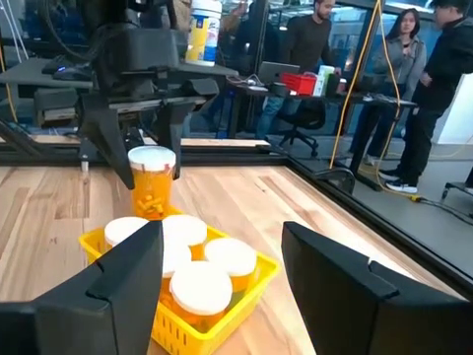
Between the yellow basket and the orange pill bottle at x=153, y=158, the one more in the foreground is the yellow basket.
The real width of the white cap at x=201, y=286 is roughly 0.046 meters.
